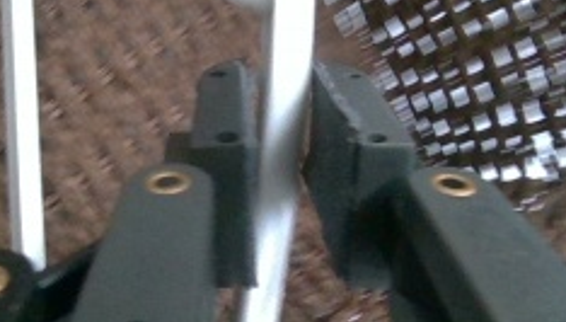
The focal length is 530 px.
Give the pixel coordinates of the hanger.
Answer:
[286, 47]

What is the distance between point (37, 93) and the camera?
16.4cm

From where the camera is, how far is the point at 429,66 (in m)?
0.249

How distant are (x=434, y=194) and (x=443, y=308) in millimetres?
15

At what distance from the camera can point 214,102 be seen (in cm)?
9.2

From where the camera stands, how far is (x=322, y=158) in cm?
9.3

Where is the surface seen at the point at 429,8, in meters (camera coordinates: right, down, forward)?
(0.064, -0.067, 0.234)

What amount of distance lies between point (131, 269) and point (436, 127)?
0.229 metres

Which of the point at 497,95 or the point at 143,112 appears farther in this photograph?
the point at 497,95

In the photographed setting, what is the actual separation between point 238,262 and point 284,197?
1.9cm

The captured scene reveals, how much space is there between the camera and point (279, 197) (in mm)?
97

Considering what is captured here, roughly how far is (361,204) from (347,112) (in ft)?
0.050

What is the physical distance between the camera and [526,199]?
0.237 metres

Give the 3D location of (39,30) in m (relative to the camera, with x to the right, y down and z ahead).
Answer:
(-0.079, -0.043, 0.166)

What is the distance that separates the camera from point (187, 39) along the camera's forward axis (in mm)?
202

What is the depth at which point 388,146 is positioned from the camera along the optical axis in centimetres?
7.9

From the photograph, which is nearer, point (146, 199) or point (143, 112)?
point (146, 199)

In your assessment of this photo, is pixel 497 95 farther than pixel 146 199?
Yes
